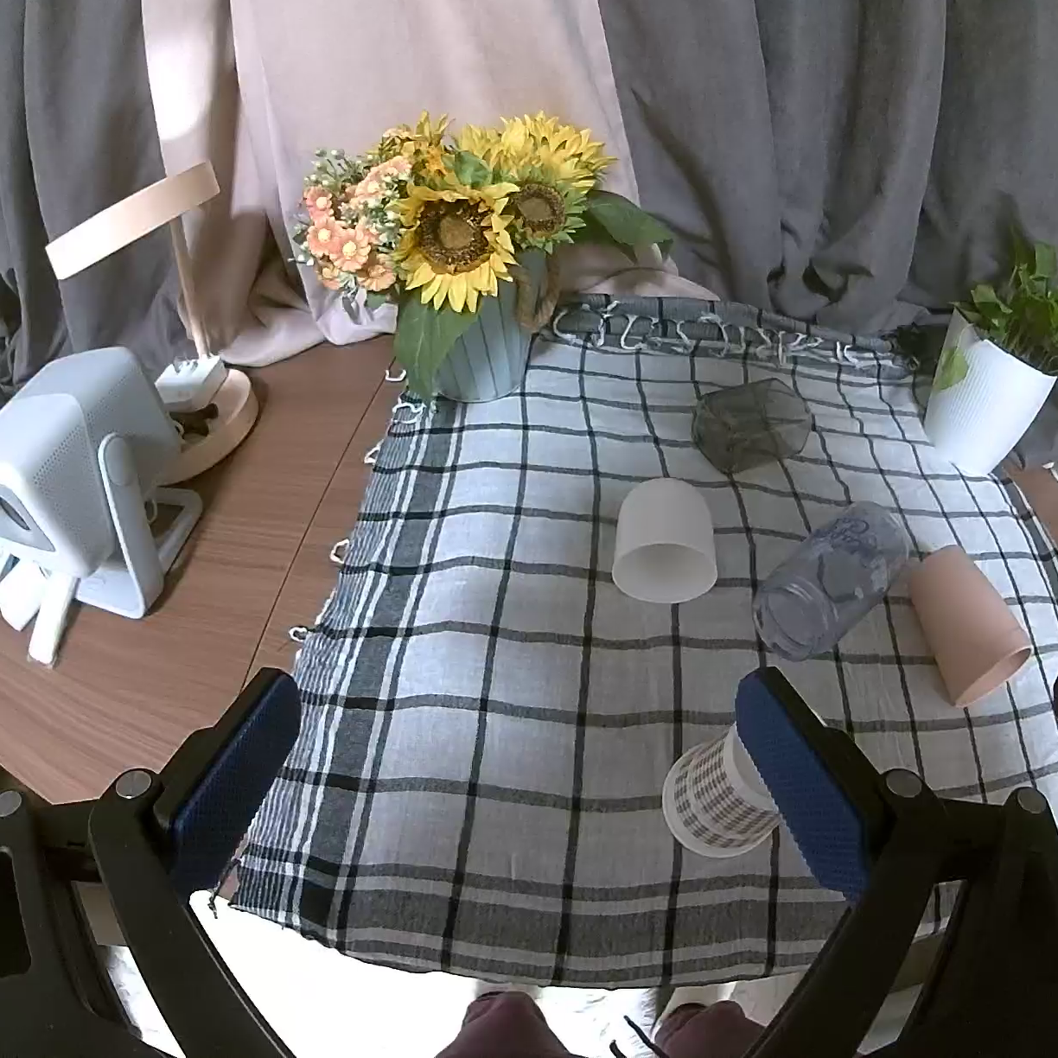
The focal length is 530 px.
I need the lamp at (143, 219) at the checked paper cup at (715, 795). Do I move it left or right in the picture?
Right
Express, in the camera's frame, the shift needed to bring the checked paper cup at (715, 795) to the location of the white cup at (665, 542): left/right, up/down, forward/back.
Left by 0.2 cm, then up by 11.3 cm, then forward by 10.2 cm
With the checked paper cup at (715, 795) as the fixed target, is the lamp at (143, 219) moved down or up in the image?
Down
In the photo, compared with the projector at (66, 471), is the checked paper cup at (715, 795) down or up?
Down
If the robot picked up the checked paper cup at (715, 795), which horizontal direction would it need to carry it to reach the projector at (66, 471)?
Left
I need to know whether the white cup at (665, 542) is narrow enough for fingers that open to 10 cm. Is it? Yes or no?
Yes
